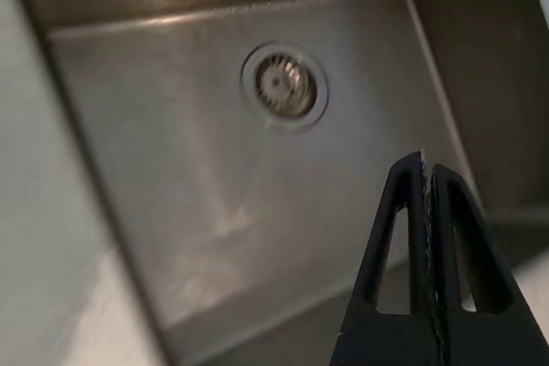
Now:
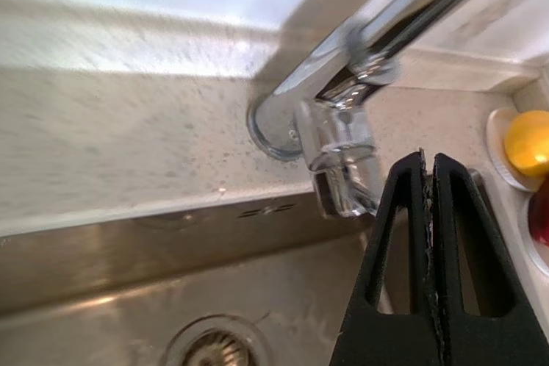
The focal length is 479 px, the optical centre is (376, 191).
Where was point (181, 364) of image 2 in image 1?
[256, 77]
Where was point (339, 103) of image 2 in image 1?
out of view
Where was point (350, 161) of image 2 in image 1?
out of view
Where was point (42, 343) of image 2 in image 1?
[152, 47]
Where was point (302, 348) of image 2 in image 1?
[352, 77]
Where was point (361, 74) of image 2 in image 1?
out of view
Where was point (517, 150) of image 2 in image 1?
out of view
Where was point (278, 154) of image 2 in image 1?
out of view
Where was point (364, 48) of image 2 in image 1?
out of view
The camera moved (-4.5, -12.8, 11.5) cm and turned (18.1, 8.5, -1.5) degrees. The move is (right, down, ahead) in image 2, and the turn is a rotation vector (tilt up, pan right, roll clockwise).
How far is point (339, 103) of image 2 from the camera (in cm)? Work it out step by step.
Match in image 1: out of view, so can't triangulate
Estimated depth ≈ 29.2 cm
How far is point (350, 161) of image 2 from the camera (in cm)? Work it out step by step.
Match in image 1: out of view, so can't triangulate
Estimated depth ≈ 28.9 cm
